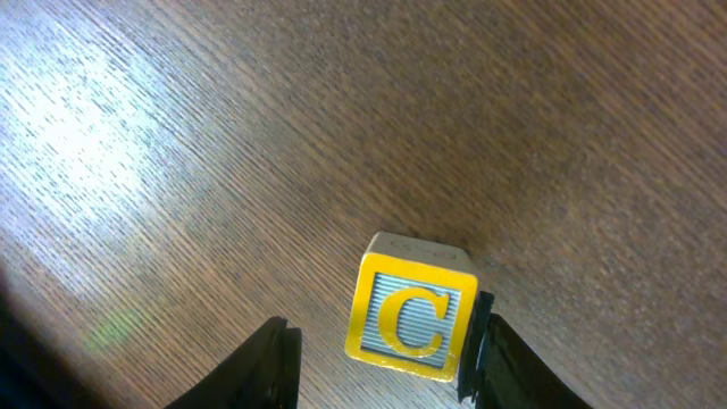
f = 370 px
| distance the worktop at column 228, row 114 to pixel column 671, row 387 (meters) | 0.167 |
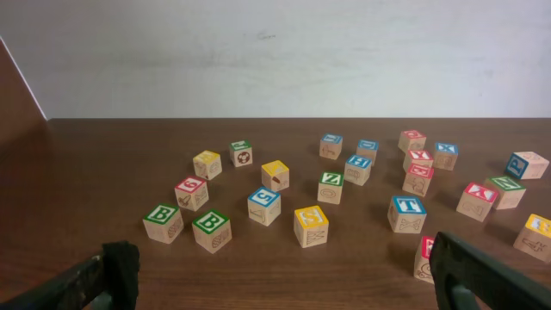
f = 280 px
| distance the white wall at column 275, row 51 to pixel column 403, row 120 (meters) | 0.313 |
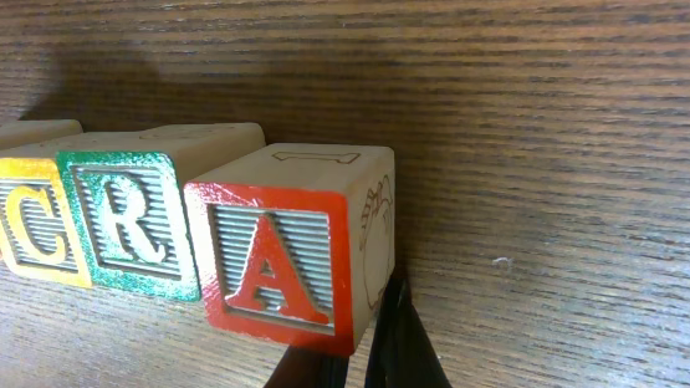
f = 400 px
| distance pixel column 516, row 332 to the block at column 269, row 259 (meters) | 0.060 |
